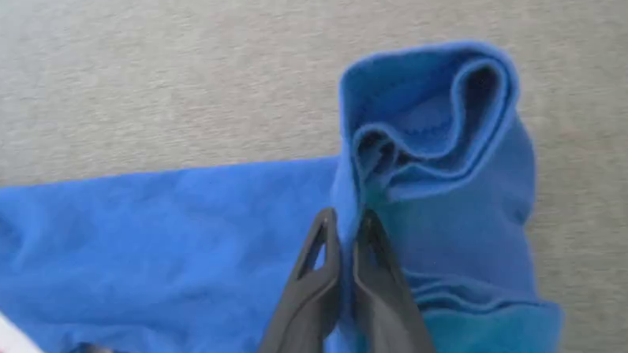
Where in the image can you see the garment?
[427, 124]

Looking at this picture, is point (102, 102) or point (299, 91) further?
point (102, 102)

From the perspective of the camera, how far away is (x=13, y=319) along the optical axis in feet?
0.616

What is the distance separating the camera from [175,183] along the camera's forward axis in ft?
0.635

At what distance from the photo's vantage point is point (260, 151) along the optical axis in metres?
0.201

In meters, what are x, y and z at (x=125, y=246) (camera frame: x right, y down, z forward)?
(-0.087, 0.033, 0.189)

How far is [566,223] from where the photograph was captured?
15.2cm

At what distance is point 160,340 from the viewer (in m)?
0.174

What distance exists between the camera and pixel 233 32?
24.0cm

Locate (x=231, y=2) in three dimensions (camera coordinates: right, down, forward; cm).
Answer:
(-5.3, -11.3, 25.3)

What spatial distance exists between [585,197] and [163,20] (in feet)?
0.875

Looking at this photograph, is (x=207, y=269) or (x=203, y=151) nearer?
(x=207, y=269)

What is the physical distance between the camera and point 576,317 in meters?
0.141

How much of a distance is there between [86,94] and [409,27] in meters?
0.204

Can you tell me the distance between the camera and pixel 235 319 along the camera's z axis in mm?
165

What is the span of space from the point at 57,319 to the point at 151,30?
0.181 m

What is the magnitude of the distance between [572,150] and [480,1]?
0.096m

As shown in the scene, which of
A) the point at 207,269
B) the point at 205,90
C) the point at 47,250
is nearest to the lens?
the point at 207,269
